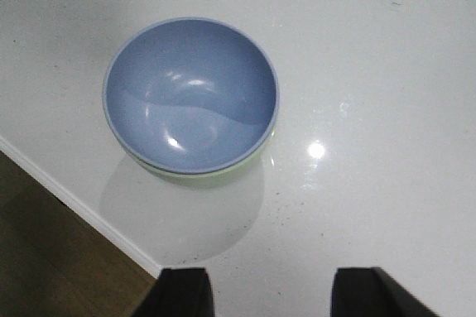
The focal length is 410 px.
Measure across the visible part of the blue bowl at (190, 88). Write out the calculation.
Actual size ≈ 13.3 cm
Opposite edges: (103, 96), (277, 96)
Apparent size = 277 - 103 = 174 px
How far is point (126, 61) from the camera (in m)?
0.33
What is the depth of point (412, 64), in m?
0.43
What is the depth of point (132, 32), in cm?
44.4
